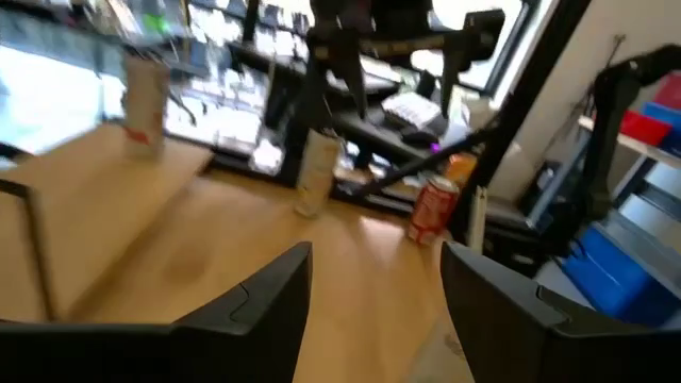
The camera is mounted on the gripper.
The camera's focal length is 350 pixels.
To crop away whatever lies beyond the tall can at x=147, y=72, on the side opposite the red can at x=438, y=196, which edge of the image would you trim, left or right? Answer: left
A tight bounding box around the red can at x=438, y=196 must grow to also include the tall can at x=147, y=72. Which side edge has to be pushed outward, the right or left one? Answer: left
